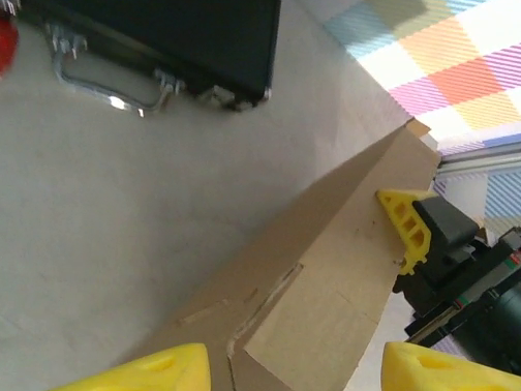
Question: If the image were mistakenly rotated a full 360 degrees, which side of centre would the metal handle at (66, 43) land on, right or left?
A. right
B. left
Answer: B

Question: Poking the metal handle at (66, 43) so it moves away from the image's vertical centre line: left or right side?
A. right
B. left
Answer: A

